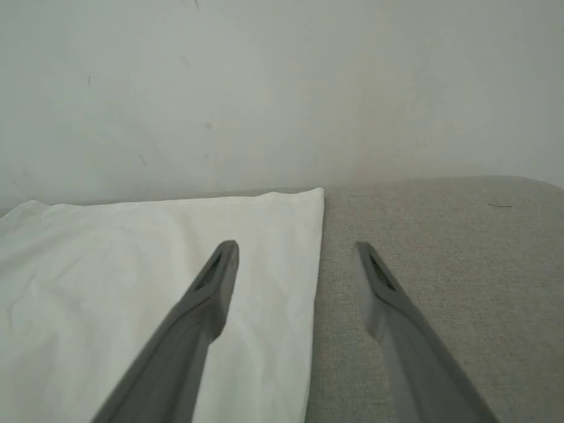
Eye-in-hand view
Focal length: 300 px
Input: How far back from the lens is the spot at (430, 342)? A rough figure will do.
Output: 66 mm.
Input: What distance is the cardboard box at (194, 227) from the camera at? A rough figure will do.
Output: Not visible.
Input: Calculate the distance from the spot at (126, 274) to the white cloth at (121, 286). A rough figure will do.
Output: 13 mm.
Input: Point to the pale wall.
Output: (298, 85)
